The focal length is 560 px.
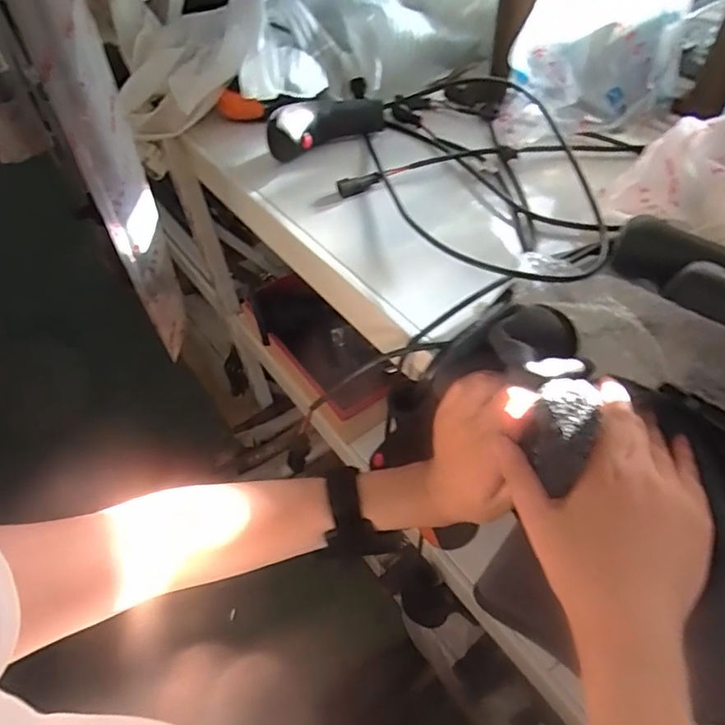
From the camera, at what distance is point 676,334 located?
0.371m

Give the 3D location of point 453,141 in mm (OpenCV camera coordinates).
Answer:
(99, -240, 605)

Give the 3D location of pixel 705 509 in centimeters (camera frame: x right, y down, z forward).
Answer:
(18.7, 8.0, 30.4)

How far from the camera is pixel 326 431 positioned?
2.506 feet

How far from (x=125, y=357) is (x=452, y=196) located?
2010 mm

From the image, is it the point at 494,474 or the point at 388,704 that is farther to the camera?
the point at 388,704

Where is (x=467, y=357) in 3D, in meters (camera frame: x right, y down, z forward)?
(0.073, -0.004, 0.387)

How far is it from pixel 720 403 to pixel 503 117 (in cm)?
33.8

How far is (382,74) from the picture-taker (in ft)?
2.170

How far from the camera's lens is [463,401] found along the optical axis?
1.236 ft

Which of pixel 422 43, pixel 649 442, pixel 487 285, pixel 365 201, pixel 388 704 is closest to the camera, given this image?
pixel 649 442

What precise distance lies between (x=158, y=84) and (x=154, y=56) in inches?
1.02

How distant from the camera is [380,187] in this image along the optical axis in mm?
541

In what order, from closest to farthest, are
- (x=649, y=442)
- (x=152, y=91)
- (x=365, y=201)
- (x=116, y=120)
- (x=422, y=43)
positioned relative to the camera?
(x=649, y=442)
(x=116, y=120)
(x=365, y=201)
(x=152, y=91)
(x=422, y=43)

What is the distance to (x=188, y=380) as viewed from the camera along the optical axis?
2316 mm

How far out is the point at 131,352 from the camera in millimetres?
2239

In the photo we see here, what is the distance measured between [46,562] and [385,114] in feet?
1.752

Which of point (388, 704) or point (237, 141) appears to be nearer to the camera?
point (237, 141)

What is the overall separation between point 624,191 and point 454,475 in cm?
27.6

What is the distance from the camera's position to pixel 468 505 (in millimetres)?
388

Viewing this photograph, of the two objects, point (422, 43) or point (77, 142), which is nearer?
point (77, 142)

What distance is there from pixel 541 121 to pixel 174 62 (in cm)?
38.2

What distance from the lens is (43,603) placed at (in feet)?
0.929
